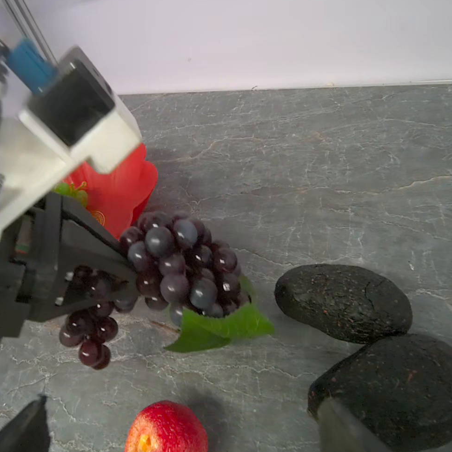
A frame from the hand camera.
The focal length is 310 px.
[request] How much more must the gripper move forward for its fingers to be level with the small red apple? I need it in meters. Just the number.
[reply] 0.058
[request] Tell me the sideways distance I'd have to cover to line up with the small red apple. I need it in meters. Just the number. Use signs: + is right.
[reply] -0.008
